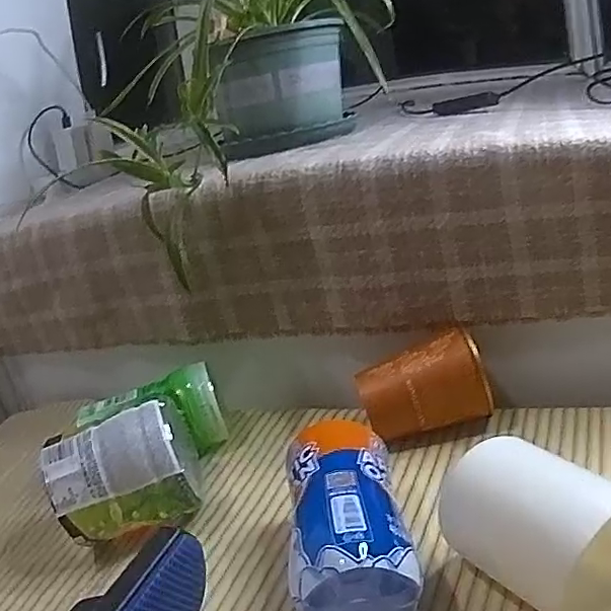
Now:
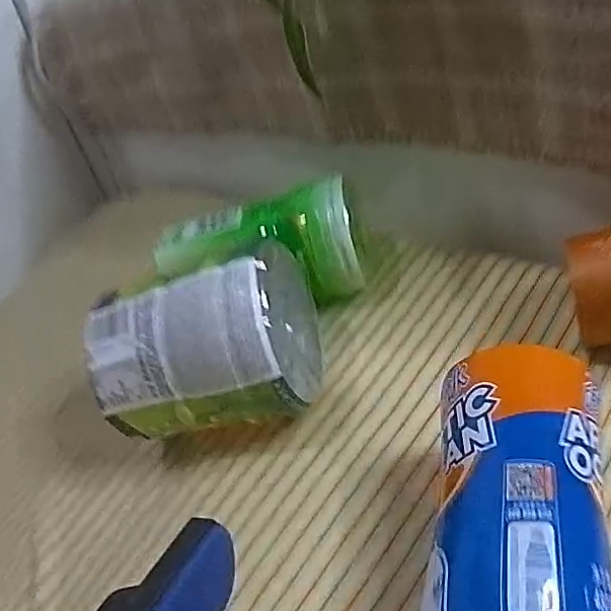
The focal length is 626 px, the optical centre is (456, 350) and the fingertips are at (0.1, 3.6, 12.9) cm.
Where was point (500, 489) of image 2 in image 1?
[324, 486]
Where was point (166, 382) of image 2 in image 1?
[103, 485]
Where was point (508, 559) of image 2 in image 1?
[332, 512]
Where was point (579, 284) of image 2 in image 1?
[365, 399]
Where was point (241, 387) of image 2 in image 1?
[155, 482]
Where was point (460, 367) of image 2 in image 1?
[294, 443]
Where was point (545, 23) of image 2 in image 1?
[323, 237]
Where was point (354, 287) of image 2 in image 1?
[220, 437]
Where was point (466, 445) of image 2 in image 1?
[302, 476]
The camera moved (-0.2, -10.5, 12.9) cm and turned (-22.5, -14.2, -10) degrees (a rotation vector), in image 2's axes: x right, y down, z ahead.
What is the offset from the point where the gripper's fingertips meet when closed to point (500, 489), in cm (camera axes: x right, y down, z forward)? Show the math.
Match in image 1: (324, 486)
Lens distortion: small
Without the rotation = (324, 486) rotated by (22.5, 14.2, 10) degrees = (483, 226)
Shift in y = 226 - 489 = -263 px
Pixels from centre = 226 - 350 = -124 px
Depth = (focal length * move down - pixels from centre * move ahead) / shift = (626 * (-10.5) - (-124) * 12.9) / (-263) = (-6573 - (-1599.6)) / (-263) = -4973.4 / (-263) = 18.9 cm
Right of the camera = (x - centre x) * depth / focal length = (500 - 456) * 18.9 / 626 = 1.3 cm
Down from the camera = (y - centre y) * depth / focal length = (489 - 350) * 18.9 / 626 = 4.2 cm
From the fingertips = (right, down, depth) - fingertips = (1.3, 4.2, 18.9) - (0.1, 3.6, 12.9) = (1.2, 0.6, 6.0) cm
Between the fingers? no
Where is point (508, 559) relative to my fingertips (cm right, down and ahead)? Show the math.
Match in image 1: (332, 512)
Lens distortion: small
Without the rotation = (332, 512) rotated by (22.5, 14.2, 10) degrees = (487, 252)
Shift in y = 252 - 559 = -307 px
Pixels from centre = 252 - 350 = -98 px
Depth = (focal length * move down - pixels from centre * move ahead) / shift = (626 * (-10.5) - (-98) * 12.9) / (-307) = (-6573 - (-1264.2)) / (-307) = -5308.8 / (-307) = 17.3 cm
Right of the camera ~ 1.5 cm
Down from the camera ~ 6.0 cm
From the fingertips = (right, down, depth) - fingertips = (1.5, 6.0, 17.3) - (0.1, 3.6, 12.9) = (1.4, 2.4, 4.4) cm
Between the fingers? no
